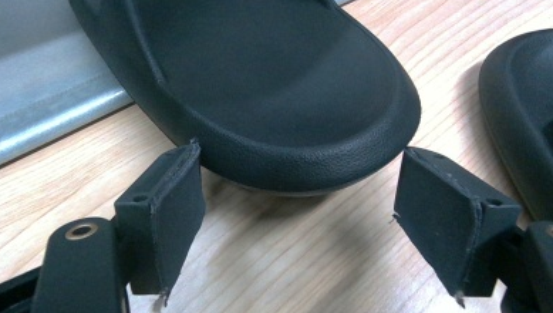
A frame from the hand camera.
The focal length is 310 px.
Prompt: At what distance from the camera does point (525, 83) appear?
Response: approximately 13.9cm

Prompt: quick check: point (353, 7) or point (101, 195) closer to cam?
Response: point (101, 195)

Prompt: How far back from the lens is point (540, 140)?
Response: approximately 12.0cm

Prompt: Can you tell if point (30, 127) is more than 20cm away from the camera?
Response: no

Prompt: Determine the distance from point (209, 40) to point (30, 127).
Response: approximately 9.5cm

Prompt: In this image, is point (209, 40) over 6cm away from the camera?
Response: yes

Prompt: For this image, determine the depth of point (86, 107).
Response: approximately 14.9cm

Prompt: Give the 3D distance separating point (101, 195) and point (353, 7).
Response: approximately 18.9cm

